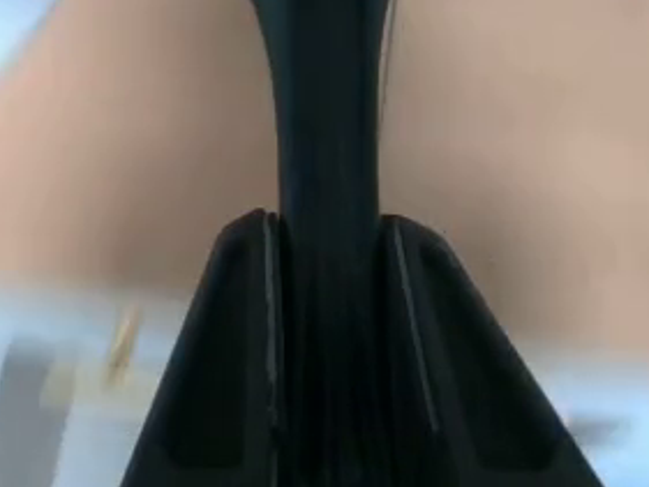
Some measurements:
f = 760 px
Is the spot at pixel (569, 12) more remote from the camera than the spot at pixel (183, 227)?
yes
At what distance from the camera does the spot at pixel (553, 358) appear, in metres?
0.204
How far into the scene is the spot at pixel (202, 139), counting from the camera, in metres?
0.216
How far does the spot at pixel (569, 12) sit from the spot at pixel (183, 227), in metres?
0.136
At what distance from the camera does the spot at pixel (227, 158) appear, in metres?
0.215
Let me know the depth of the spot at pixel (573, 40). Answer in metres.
0.234
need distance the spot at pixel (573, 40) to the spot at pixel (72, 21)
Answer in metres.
0.152
